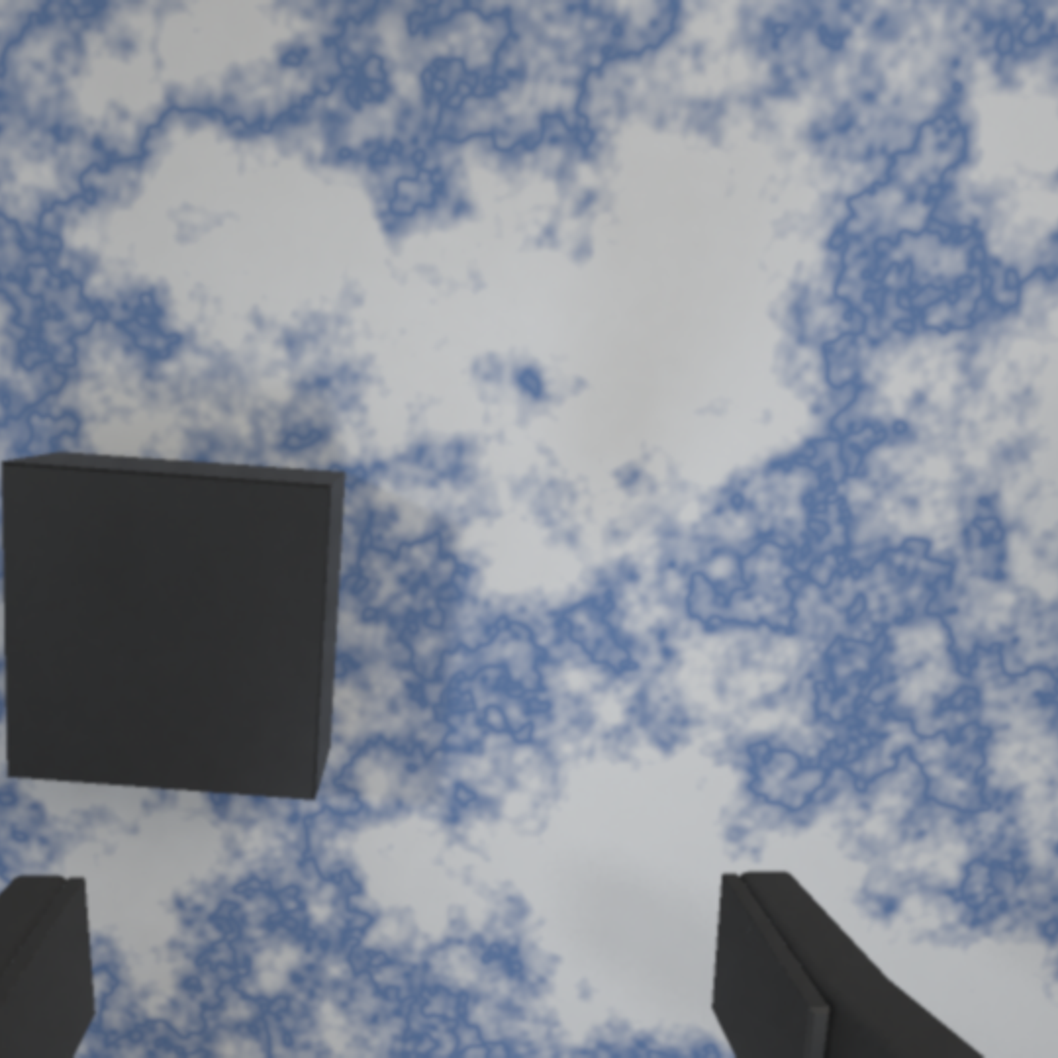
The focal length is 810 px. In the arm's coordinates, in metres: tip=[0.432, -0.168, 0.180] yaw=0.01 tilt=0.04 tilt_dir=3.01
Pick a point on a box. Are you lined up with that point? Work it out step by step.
Box: at (171, 622)
Where the gripper would land: (417, 706)
Offset right in the image ~ -0.052 m
Offset up in the image ~ 0.031 m
Image right, in the arm's axes = (cos(yaw), sin(yaw)) = (cos(0.01), sin(0.01)) = (1.000, 0.010)
Image up, in the arm's axes = (-sin(yaw), cos(yaw)) = (-0.010, 1.000)
Move = offset right * image right + offset up * image up = -0.052 * (1.000, 0.010) + 0.031 * (-0.010, 1.000) = (-0.052, 0.030) m
New position = tip + move = (0.432, -0.168) + (-0.052, 0.030) = (0.380, -0.138) m
Distance to move = sqrt((-0.052)**2 + 0.030**2) = 0.060 m
Lined up (within 0.02 m)? 0.060 >= 0.02, so no
